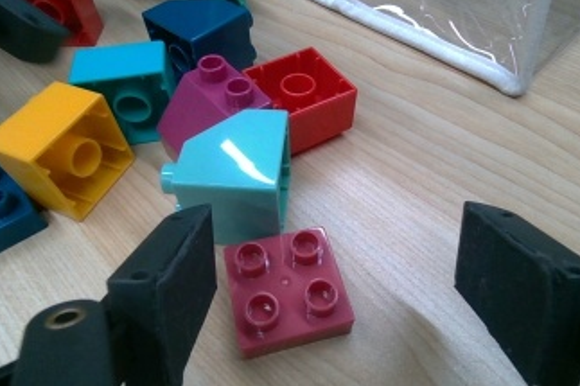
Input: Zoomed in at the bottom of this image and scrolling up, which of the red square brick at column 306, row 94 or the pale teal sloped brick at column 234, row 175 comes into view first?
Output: the pale teal sloped brick
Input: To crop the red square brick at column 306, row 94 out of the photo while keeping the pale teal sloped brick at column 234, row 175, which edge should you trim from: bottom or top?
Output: top
